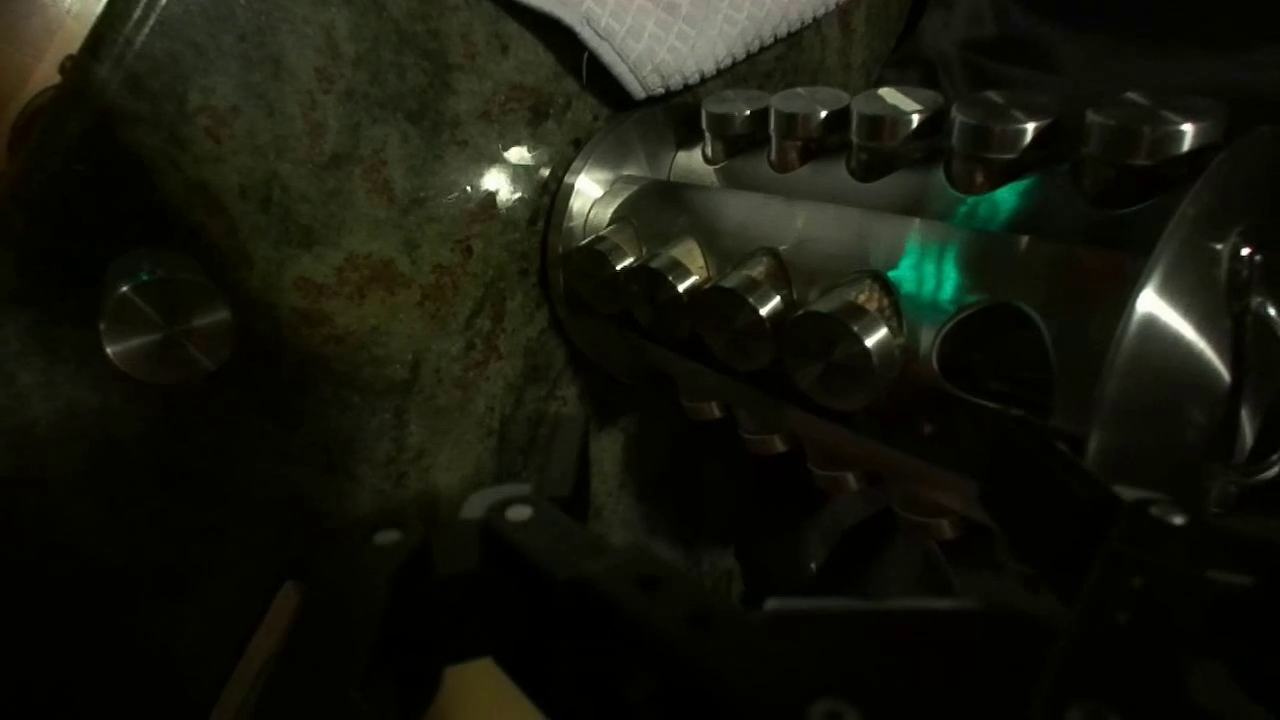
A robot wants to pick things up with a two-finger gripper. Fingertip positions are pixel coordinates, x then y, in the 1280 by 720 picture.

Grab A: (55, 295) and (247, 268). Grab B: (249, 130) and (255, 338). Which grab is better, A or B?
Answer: A

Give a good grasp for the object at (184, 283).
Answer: [[68, 330], [252, 300]]

